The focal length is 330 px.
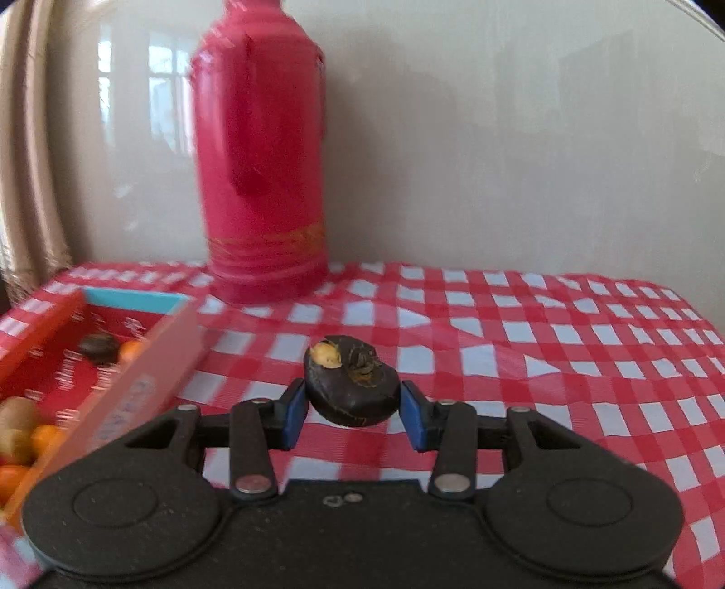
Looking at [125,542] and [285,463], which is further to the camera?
[285,463]

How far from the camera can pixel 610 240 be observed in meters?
0.390

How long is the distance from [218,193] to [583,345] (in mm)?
390

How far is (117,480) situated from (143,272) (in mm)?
501

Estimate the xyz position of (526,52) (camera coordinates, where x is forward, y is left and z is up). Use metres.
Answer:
(0.297, -0.220, 0.326)

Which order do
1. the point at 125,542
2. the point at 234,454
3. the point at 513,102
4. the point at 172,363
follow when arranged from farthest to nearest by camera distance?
the point at 513,102
the point at 172,363
the point at 234,454
the point at 125,542

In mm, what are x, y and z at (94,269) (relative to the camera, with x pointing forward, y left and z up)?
(482, 480, 70)

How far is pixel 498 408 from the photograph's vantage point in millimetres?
217

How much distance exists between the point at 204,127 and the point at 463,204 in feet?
1.068

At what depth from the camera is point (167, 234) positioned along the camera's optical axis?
50.3 centimetres

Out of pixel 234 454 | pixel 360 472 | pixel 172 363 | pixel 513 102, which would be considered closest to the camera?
pixel 234 454

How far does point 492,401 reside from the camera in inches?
8.80

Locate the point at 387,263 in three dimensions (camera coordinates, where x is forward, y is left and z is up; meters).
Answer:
(0.445, -0.043, 0.059)

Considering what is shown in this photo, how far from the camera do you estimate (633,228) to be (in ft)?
1.218

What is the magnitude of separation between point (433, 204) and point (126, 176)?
51.7cm

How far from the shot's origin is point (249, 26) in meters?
0.223

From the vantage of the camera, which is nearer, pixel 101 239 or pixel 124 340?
pixel 124 340

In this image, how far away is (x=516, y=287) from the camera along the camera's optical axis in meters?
0.378

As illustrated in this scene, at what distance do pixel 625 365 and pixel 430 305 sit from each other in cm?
21.6

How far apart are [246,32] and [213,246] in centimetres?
22.8

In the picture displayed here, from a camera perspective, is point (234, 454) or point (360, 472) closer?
point (234, 454)

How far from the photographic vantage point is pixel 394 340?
0.296 metres

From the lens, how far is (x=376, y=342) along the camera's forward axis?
0.293 metres
